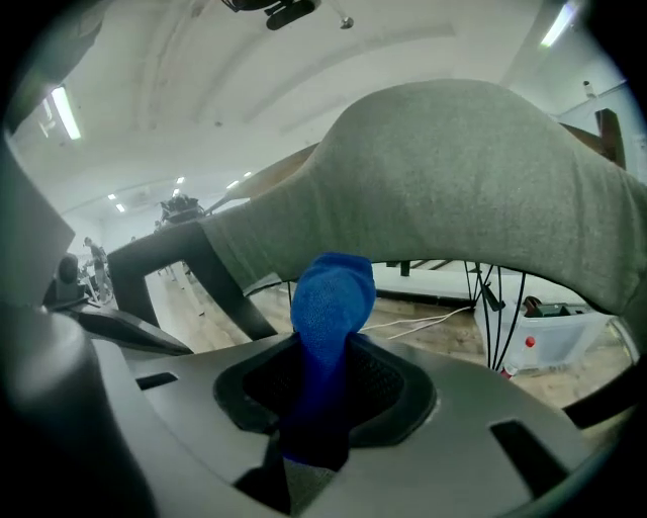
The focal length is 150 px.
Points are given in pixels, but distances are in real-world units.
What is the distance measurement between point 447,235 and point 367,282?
0.13 meters

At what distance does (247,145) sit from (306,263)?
5.05 metres

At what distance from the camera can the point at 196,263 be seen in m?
0.14

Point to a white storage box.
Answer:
(552,349)

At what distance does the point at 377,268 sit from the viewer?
1120mm

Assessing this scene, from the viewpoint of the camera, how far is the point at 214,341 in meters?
0.75

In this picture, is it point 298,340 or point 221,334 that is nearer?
point 298,340

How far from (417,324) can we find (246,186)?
3.082 feet

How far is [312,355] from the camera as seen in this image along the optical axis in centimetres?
8.6

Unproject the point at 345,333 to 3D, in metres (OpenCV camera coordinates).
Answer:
(0.013, 0.048, 0.093)

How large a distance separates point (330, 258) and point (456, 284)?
966mm

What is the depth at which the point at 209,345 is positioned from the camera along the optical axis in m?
0.72

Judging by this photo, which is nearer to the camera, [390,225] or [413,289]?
[390,225]

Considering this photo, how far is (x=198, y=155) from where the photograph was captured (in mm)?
2658

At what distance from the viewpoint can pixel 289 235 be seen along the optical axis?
0.19m

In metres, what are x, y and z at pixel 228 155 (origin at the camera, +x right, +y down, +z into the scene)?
(-2.548, -2.744, 3.247)

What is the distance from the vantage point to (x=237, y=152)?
3371mm

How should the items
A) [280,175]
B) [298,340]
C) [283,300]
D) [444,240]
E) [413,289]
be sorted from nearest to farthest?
[298,340]
[444,240]
[280,175]
[413,289]
[283,300]

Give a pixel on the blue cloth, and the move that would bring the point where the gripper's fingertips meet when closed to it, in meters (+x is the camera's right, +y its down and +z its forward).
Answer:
[328, 304], offset (0.009, -0.021, -0.003)

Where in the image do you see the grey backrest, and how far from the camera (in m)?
(456, 182), 0.135 m
